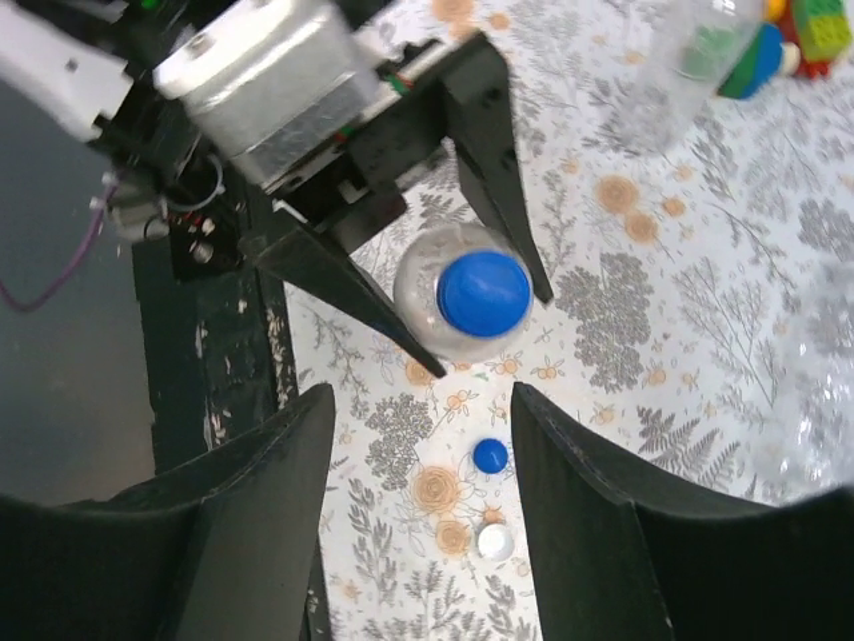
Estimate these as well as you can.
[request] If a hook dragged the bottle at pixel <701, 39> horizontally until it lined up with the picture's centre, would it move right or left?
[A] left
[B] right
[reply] [A] left
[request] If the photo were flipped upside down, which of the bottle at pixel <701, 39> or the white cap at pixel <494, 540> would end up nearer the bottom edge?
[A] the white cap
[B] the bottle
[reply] [B] the bottle
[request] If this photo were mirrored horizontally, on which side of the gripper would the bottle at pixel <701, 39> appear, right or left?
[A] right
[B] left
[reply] [B] left
